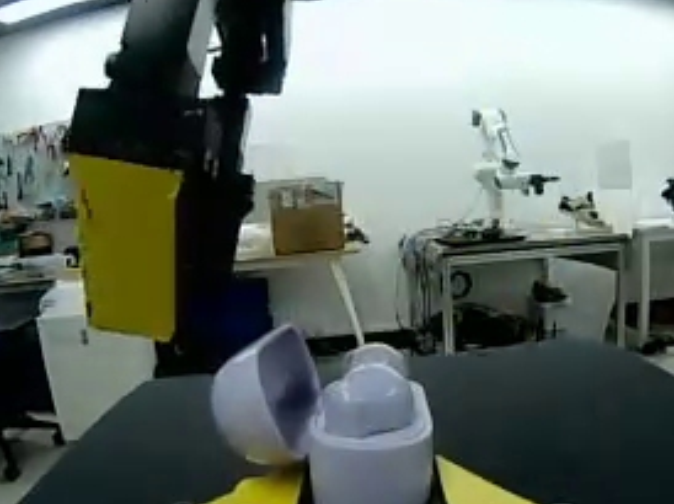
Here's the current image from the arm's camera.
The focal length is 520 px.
Is the width of the box at pixel (x=303, y=207) above 0.2 m?
A) No
B) Yes
B) Yes
Camera distance of the box at pixel (x=303, y=207)?
A) 9.44 m
B) 3.87 m
C) 2.48 m
D) 6.05 m
C) 2.48 m
